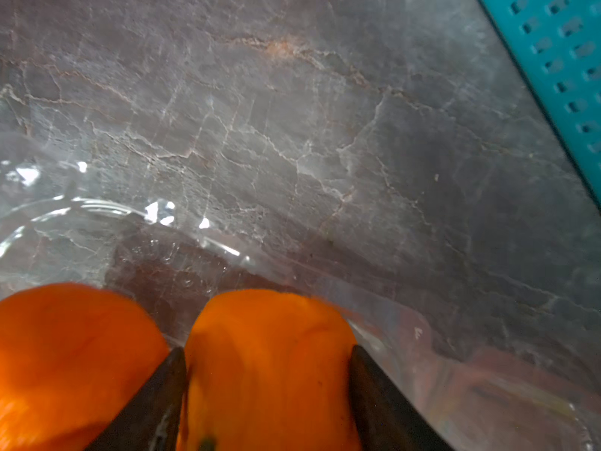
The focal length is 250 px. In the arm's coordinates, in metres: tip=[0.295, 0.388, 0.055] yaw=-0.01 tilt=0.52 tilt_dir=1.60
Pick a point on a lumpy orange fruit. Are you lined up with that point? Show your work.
Lumpy orange fruit: pixel (279, 346)
Spot straight below the gripper: (265, 365)
Gap right in the image ≈ 0.005 m
Gap up in the image ≈ 0.012 m
Image right, in the arm's axes = (cos(yaw), sin(yaw)) = (cos(-0.01), sin(-0.01)) = (1.000, -0.010)
Image up, in the arm's axes = (-sin(yaw), cos(yaw)) = (0.010, 1.000)
Move = gap right × image right + gap up × image up = 0.005 × (1.000, -0.010) + 0.012 × (0.010, 1.000) = (0.005, 0.012) m
New position = tip + move = (0.295, 0.388) + (0.005, 0.012) = (0.300, 0.400) m
Distance to move = √(0.005² + 0.012²) = 0.013 m
Lined up (within 0.02 m)? 0.013 < 0.02, so yes
